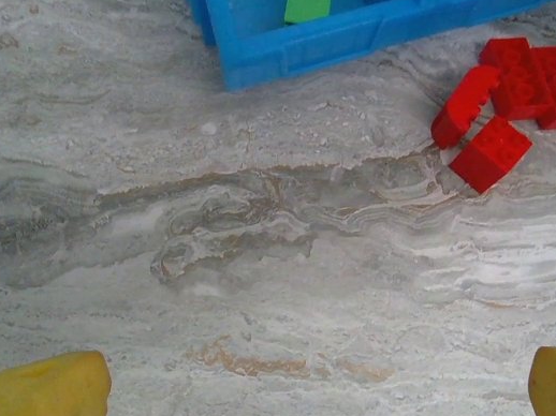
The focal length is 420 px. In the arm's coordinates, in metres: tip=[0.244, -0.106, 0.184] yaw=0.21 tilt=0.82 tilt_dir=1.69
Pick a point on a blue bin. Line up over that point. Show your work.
Blue bin: pixel (397, 0)
Spot straight below the gripper: (289, 377)
Error right in the image ≈ 0.067 m
Error up in the image ≈ 0.239 m
Image right, in the arm's axes = (cos(yaw), sin(yaw)) = (cos(0.21), sin(0.21)) = (0.978, 0.208)
Image up, in the arm's axes = (-sin(yaw), cos(yaw)) = (-0.208, 0.978)
Move = error right × image right + error up × image up = 0.067 × (0.978, 0.208) + 0.239 × (-0.208, 0.978) = (0.016, 0.248) m
Goal = tip + move = (0.244, -0.106) + (0.016, 0.248) = (0.260, 0.142) m
Length of the move = √(0.016² + 0.248²) = 0.249 m
Lined up to begin with (within 0.02 m)? 0.249 ≥ 0.02, so no
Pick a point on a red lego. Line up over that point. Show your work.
Red lego: pixel (469, 97)
Spot straight below the gripper: (289, 377)
Error right in the image ≈ 0.122 m
Error up in the image ≈ 0.184 m
Image right, in the arm's axes = (cos(yaw), sin(yaw)) = (cos(0.21), sin(0.21)) = (0.978, 0.208)
Image up, in the arm's axes = (-sin(yaw), cos(yaw)) = (-0.208, 0.978)
Move = error right × image right + error up × image up = 0.122 × (0.978, 0.208) + 0.184 × (-0.208, 0.978) = (0.081, 0.205) m
Goal = tip + move = (0.244, -0.106) + (0.081, 0.205) = (0.325, 0.099) m
Length of the move = √(0.081² + 0.205²) = 0.220 m
Lined up to begin with (within 0.02 m)? 0.220 ≥ 0.02, so no
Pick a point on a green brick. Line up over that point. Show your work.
Green brick: pixel (309, 0)
Spot straight below the gripper: (289, 377)
Error right in the image ≈ 0.009 m
Error up in the image ≈ 0.257 m
Image right, in the arm's axes = (cos(yaw), sin(yaw)) = (cos(0.21), sin(0.21)) = (0.978, 0.208)
Image up, in the arm's axes = (-sin(yaw), cos(yaw)) = (-0.208, 0.978)
Move = error right × image right + error up × image up = 0.009 × (0.978, 0.208) + 0.257 × (-0.208, 0.978) = (-0.045, 0.253) m
Goal = tip + move = (0.244, -0.106) + (-0.045, 0.253) = (0.199, 0.147) m
Length of the move = √((-0.045)² + 0.253²) = 0.257 m
Lined up to begin with (within 0.02 m)? 0.257 ≥ 0.02, so no
